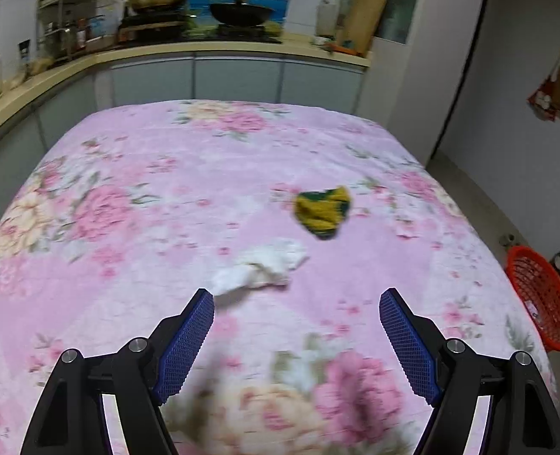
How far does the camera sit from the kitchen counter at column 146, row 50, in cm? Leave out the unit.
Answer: 75.5
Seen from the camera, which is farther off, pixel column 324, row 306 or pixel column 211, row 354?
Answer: pixel column 324, row 306
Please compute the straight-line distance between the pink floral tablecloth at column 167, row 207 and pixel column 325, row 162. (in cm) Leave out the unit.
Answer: 21.3
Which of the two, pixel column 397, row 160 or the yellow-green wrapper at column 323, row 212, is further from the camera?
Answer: pixel column 397, row 160
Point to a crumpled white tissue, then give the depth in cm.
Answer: column 263, row 267, 21.7 cm
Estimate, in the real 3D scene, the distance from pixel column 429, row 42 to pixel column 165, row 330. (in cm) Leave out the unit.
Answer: 111.5
